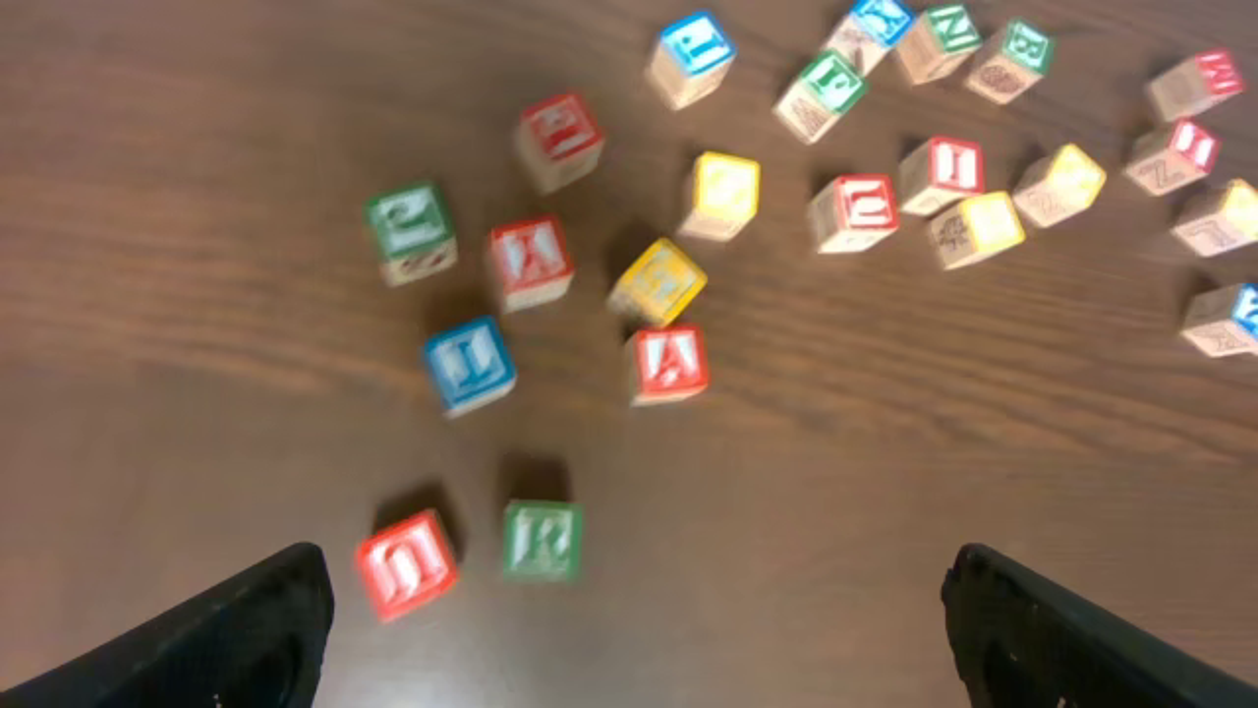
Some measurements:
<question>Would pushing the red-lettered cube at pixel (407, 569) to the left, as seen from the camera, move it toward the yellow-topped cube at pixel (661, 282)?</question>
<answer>no</answer>
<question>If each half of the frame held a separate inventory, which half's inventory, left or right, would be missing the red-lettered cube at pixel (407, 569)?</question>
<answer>right</answer>
